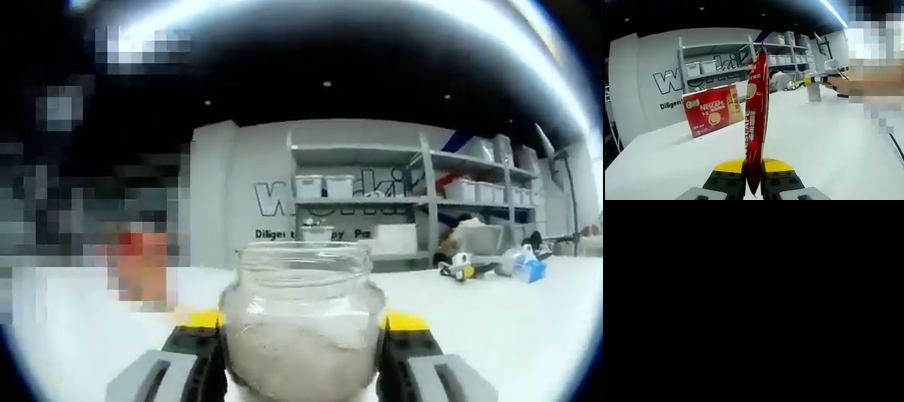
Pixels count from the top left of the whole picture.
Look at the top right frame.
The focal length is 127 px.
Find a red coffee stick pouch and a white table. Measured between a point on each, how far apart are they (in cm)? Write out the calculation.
Red coffee stick pouch: at (755, 119), depth ~ 9.3 cm
White table: at (828, 146), depth ~ 22.0 cm
Offset in the image plane ~ 17.2 cm
Depth offset = 22.0 - 9.3 = 12.7 cm
Straight-line distance = sqrt(offset in the image plane**2 + depth offset**2) = sqrt(17.2**2 + 12.7**2) = 21.4 cm
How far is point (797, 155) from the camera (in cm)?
22.8
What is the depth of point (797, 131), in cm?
33.7
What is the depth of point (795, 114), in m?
0.51
